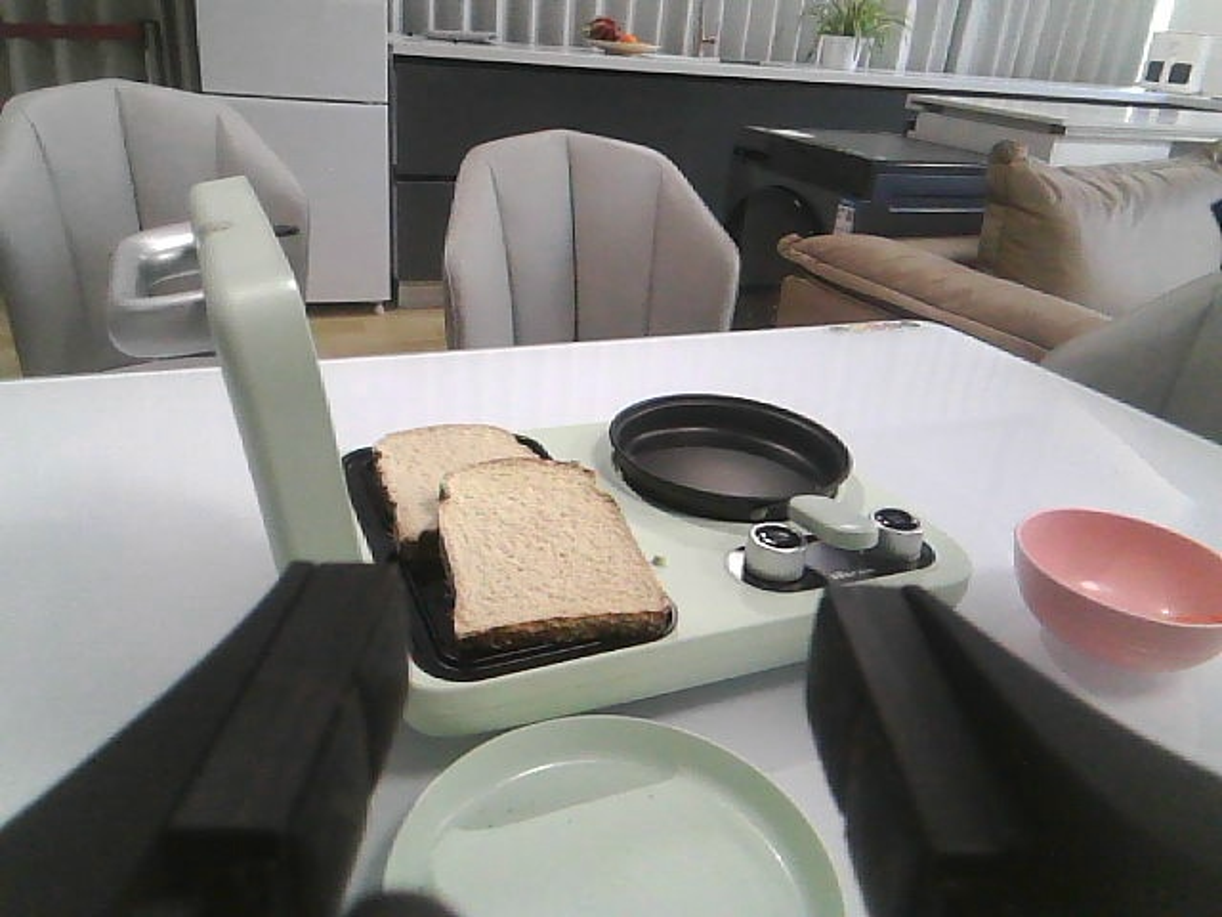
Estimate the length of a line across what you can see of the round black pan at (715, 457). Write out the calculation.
Physical size ≈ 16.1 cm
Opposite edges: (611, 443), (848, 473)
Apparent size = sqrt((848 - 611)^2 + (473 - 443)^2) = 239 px
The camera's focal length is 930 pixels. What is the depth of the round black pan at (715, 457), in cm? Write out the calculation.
Depth = focal length * physical size / apparent size = 930 * 16.1 / 239 = 62.6 cm
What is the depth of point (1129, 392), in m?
1.06
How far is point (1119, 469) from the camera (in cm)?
84.5
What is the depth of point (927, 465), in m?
0.82
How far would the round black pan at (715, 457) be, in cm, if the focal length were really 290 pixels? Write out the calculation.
Depth = focal length * physical size / apparent size = 290 * 16.1 / 239 = 19.5 cm
